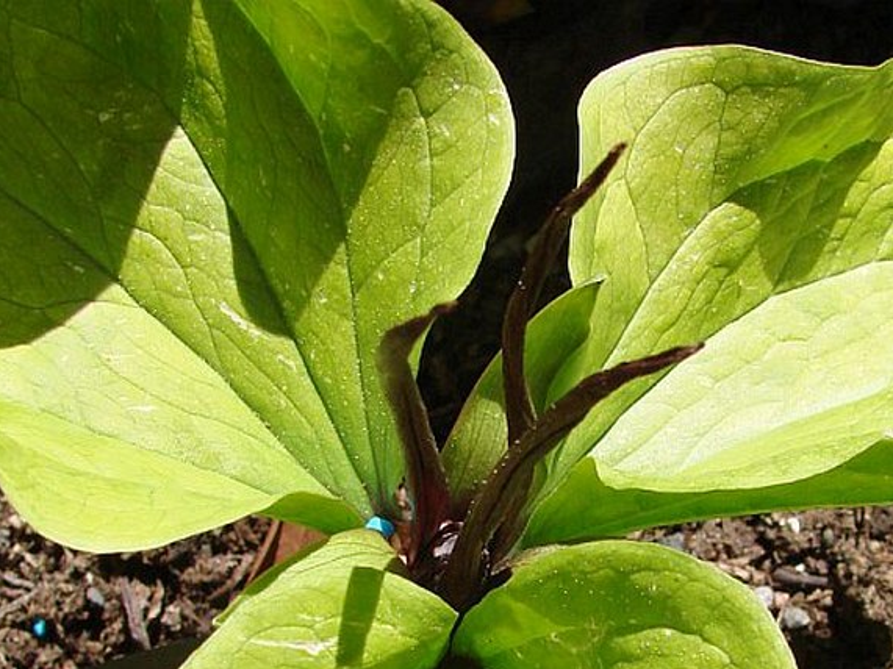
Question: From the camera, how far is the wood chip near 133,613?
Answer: about 46 cm

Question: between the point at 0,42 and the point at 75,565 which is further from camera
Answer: the point at 75,565

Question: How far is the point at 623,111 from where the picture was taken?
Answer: about 36 cm

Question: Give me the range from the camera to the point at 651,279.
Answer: about 37 cm

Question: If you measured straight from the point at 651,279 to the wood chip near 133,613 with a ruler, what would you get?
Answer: about 15 cm

